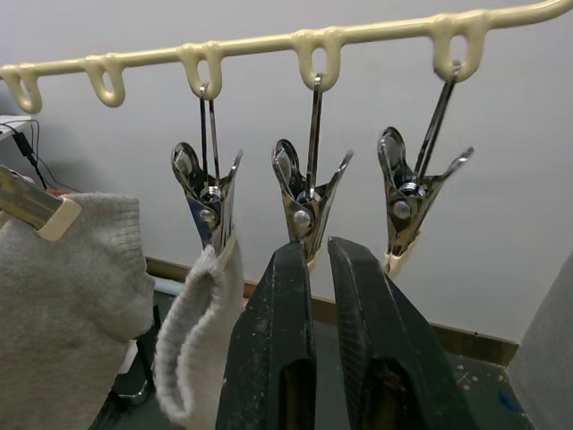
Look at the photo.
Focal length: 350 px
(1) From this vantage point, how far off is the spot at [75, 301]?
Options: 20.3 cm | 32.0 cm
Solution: 20.3 cm
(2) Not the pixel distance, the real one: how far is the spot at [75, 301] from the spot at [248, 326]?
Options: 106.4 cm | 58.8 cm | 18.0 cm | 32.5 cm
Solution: 18.0 cm
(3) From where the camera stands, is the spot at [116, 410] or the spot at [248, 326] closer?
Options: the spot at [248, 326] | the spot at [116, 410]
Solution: the spot at [248, 326]
